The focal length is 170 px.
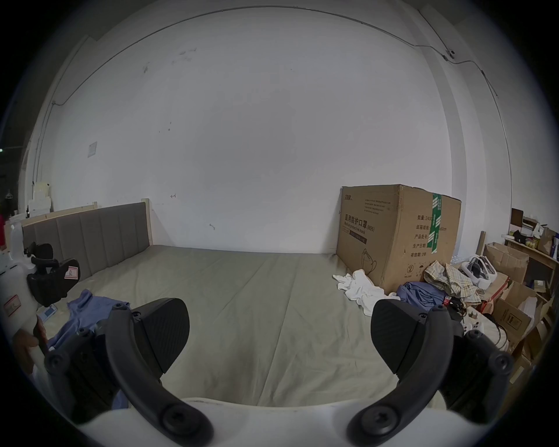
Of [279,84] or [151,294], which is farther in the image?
[279,84]

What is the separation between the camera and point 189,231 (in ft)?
3.804

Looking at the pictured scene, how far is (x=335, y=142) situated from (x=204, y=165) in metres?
0.960

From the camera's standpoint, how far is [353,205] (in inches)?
37.66

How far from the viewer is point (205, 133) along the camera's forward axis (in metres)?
1.029

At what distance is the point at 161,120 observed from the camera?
97.6 centimetres

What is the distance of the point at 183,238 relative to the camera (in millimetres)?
1168

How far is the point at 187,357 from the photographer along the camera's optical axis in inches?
11.79

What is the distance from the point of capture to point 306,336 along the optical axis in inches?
16.78

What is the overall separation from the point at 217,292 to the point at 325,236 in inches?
33.45

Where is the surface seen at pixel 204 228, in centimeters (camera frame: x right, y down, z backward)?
(-55.6, 3.5, -116.0)

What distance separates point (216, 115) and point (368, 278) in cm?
142.6

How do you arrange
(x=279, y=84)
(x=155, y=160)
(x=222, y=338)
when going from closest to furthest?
(x=222, y=338)
(x=279, y=84)
(x=155, y=160)

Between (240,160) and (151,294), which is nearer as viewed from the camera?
(151,294)

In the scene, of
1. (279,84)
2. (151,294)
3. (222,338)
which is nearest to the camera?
(222,338)

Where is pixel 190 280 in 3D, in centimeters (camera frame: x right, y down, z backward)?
(-42.8, 27.2, -69.7)

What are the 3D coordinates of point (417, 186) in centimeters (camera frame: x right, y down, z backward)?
(123.8, -33.7, -112.9)

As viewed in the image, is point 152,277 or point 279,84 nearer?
point 152,277

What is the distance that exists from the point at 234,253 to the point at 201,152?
770 mm

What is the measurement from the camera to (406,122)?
1.009 meters

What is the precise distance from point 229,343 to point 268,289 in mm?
333

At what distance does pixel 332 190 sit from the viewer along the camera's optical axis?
113.3cm

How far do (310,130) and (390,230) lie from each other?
34.10 inches
